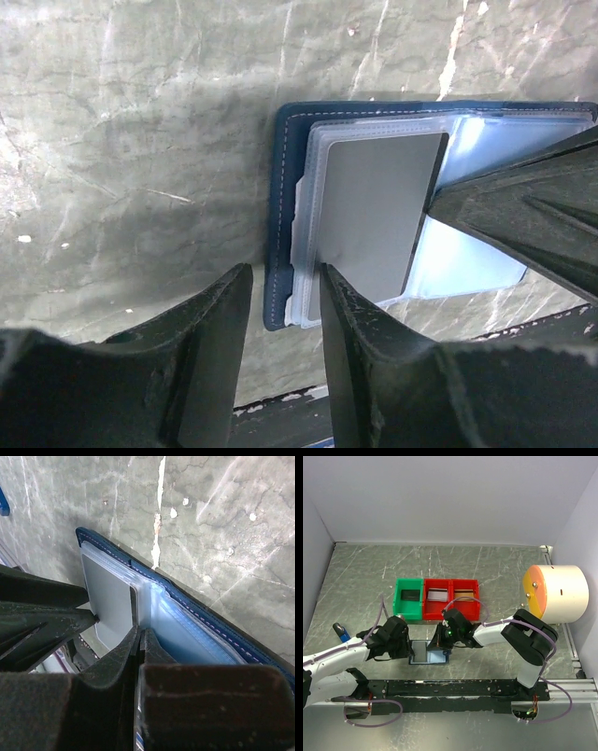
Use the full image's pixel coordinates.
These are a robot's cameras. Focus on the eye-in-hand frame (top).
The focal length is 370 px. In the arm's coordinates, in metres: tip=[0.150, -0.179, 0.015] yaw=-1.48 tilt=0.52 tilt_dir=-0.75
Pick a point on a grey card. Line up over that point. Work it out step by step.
Grey card: pixel (378, 210)
Spot straight below the gripper: (298, 267)
Offset right in the picture: about 0.035 m
Offset up in the picture: about 0.021 m
Picture right, in the arm's axes = (cos(yaw), sin(yaw)) = (cos(-1.48), sin(-1.48)) = (0.091, -0.996)
Picture up, in the arm's axes = (-sin(yaw), cos(yaw)) = (0.996, 0.091)
Move = offset right * picture right + offset up * picture up = 0.035 * (0.091, -0.996) + 0.021 * (0.996, 0.091) = (0.024, -0.033) m
Goal = tip + move = (0.150, -0.179) + (0.024, -0.033) = (0.174, -0.212) m
Distance to move = sqrt(0.024^2 + (-0.033)^2) = 0.041 m
Lined up already (within 0.02 m)? 0.041 >= 0.02, so no
